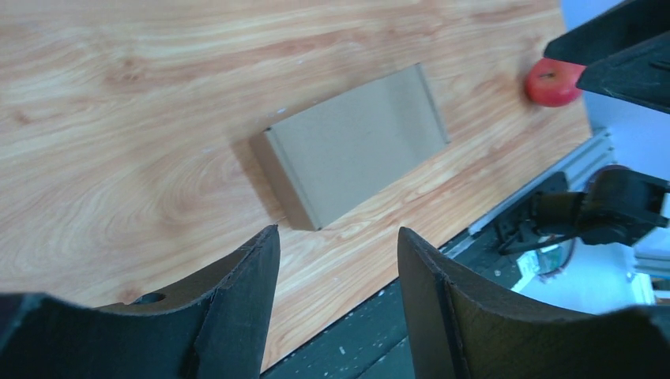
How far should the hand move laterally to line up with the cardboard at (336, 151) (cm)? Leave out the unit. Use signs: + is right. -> -0.3
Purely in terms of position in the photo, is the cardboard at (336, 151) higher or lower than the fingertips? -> higher
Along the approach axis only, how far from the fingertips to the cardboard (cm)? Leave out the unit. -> 13.0
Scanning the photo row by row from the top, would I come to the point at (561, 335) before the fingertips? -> no
